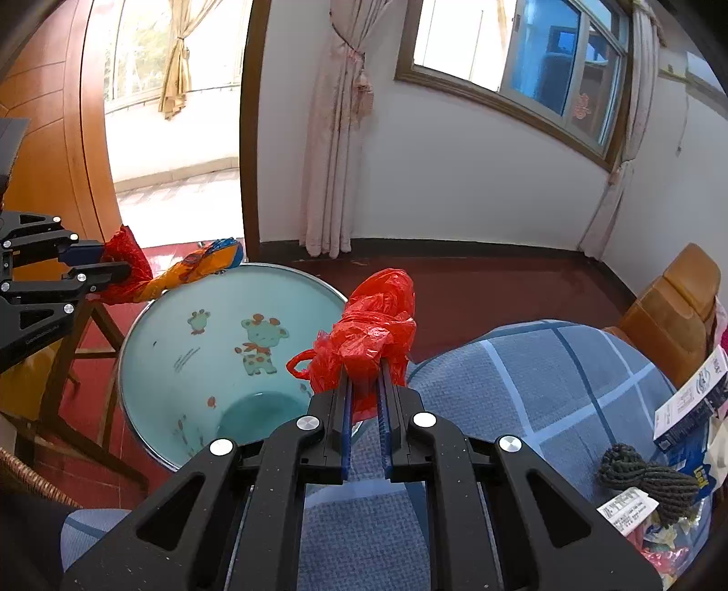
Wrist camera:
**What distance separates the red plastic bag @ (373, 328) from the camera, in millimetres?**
123 millimetres.

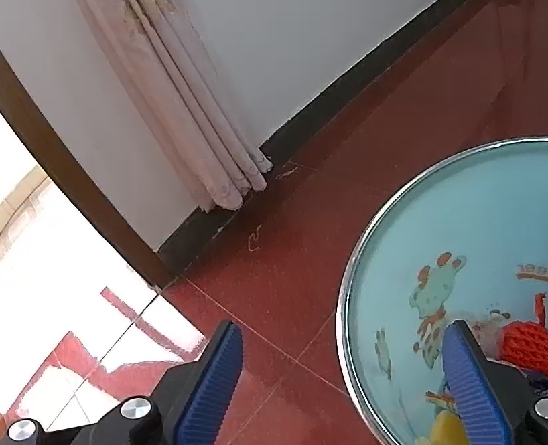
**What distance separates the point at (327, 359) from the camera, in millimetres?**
868 millimetres.

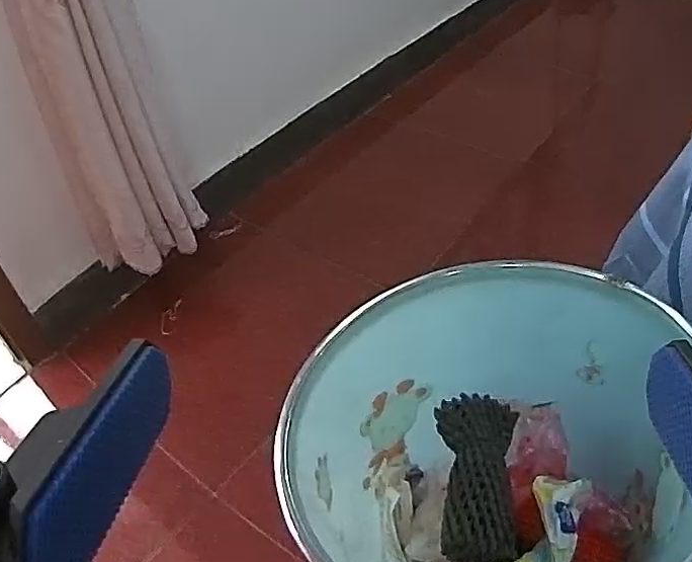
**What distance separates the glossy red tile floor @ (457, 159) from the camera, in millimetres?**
1517 millimetres.

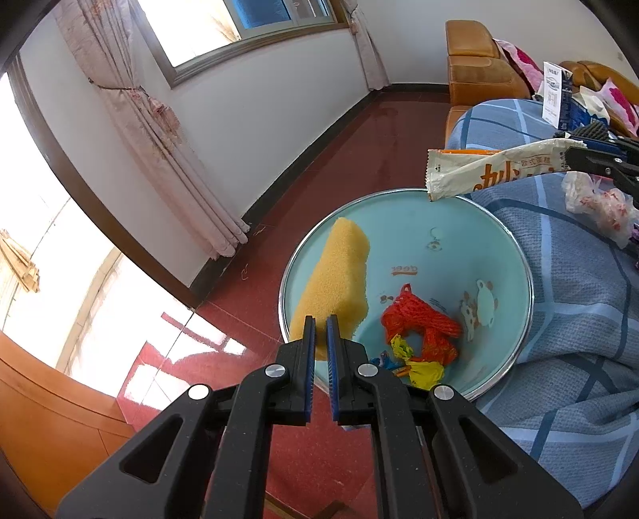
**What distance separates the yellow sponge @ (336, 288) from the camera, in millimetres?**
134 millimetres.

